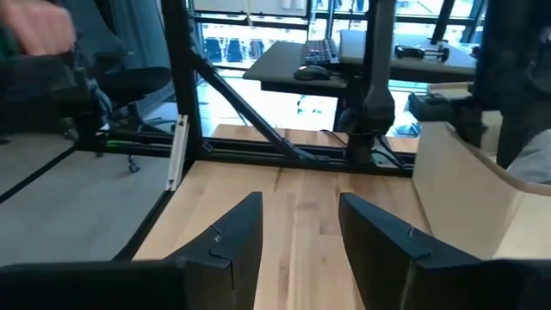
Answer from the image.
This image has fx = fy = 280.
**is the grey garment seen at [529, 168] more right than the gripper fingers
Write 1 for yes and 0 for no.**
1

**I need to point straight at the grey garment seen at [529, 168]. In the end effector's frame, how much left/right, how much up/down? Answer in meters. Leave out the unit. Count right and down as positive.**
[0.262, 0.065]

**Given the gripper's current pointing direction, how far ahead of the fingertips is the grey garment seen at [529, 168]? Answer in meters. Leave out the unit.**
0.184

